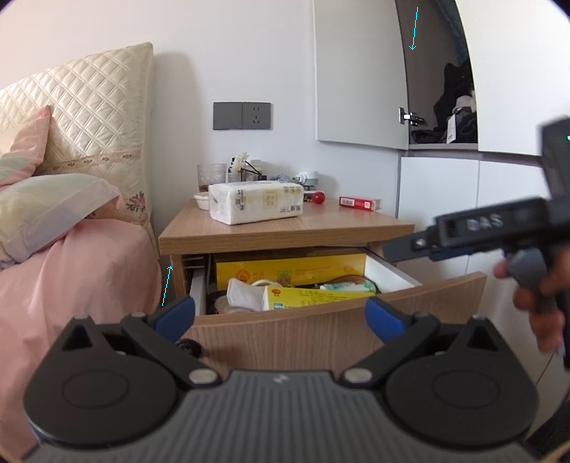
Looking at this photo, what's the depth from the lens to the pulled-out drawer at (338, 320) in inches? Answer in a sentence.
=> It's roughly 8.4 in from the lens.
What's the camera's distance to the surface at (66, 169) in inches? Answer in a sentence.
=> I'd estimate 19.4 in.
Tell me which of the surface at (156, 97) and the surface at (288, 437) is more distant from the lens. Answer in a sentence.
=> It would be the surface at (156, 97).
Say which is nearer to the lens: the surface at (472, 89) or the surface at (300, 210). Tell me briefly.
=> The surface at (300, 210).
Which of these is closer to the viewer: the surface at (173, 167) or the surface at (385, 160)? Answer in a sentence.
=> The surface at (173, 167) is the nearer one.
